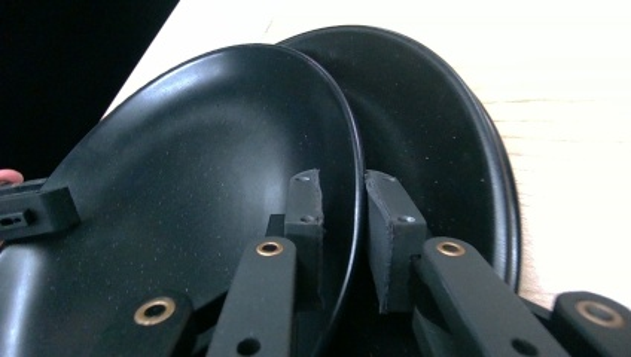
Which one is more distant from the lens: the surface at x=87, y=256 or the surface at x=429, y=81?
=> surface at x=87, y=256
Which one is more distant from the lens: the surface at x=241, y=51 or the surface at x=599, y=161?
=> surface at x=241, y=51
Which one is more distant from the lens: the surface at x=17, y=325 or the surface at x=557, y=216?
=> surface at x=17, y=325
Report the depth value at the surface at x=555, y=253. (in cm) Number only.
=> 9.9
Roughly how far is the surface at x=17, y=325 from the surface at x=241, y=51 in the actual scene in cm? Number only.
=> 19.6
